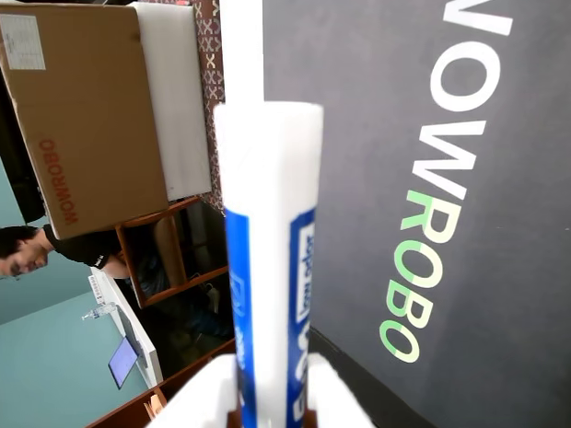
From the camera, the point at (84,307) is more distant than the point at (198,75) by one thousand seven hundred ninety-nine millimetres.
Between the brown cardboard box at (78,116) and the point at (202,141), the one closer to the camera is the brown cardboard box at (78,116).
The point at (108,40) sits five hundred fifty-nine millimetres from the camera.
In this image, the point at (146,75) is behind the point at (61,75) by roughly eighty-eight millimetres.
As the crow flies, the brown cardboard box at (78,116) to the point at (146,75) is one hundred forty-six millimetres.
